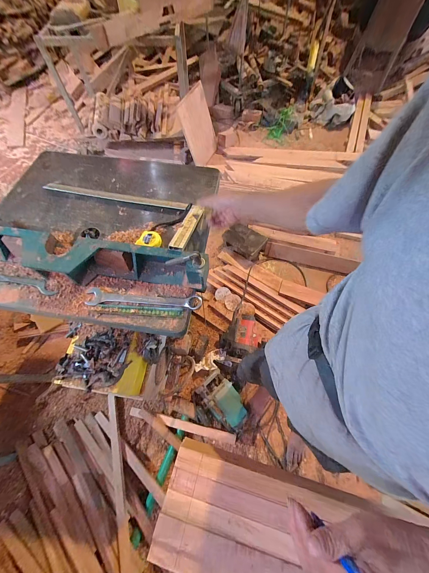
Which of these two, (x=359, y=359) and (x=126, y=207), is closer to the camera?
(x=359, y=359)

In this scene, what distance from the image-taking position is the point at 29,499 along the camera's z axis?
96.5 centimetres

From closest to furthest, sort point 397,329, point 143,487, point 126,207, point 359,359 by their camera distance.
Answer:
point 397,329 → point 359,359 → point 126,207 → point 143,487

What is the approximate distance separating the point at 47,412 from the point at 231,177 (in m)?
1.968

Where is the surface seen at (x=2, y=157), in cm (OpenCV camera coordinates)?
(-181.0, -110.2, 190.6)

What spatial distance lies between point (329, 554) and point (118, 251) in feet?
1.888

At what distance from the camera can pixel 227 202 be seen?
20.63 inches

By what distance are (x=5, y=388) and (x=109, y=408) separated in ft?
2.012

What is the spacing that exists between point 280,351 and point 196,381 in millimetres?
888

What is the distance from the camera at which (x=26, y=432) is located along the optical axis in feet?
3.564

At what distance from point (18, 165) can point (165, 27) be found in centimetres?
157.2

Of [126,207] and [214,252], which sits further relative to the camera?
[214,252]

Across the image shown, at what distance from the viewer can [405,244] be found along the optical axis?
186 millimetres

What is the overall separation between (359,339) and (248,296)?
3.666 feet

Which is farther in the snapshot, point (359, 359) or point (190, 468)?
point (190, 468)

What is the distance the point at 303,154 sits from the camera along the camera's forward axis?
2080 millimetres

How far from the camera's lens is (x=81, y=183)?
2.323 ft

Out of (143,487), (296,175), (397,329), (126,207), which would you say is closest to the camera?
(397,329)

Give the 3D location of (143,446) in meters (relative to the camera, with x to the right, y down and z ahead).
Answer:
(-0.342, 0.764, 1.068)

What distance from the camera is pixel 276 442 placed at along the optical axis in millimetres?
1086

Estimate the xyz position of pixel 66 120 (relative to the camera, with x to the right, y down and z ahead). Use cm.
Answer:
(-137.3, -154.3, 207.7)

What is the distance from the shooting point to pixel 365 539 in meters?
0.231

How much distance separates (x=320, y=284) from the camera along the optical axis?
4.871 feet
